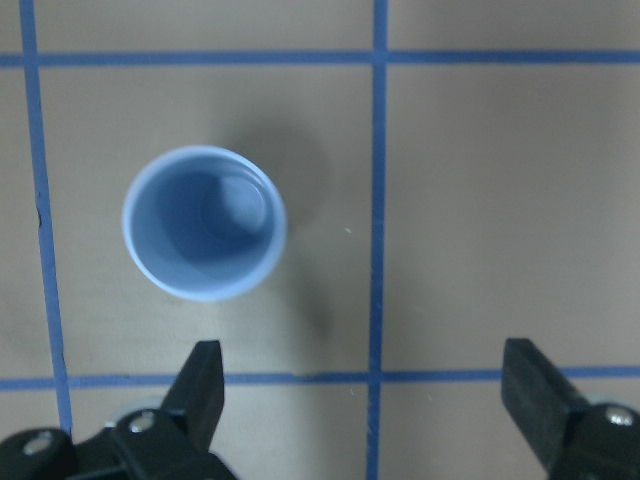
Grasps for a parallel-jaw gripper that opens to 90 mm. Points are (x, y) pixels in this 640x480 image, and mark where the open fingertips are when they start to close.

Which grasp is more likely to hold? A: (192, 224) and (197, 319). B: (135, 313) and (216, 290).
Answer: A

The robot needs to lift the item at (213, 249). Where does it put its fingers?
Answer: [[170, 307], [224, 243]]

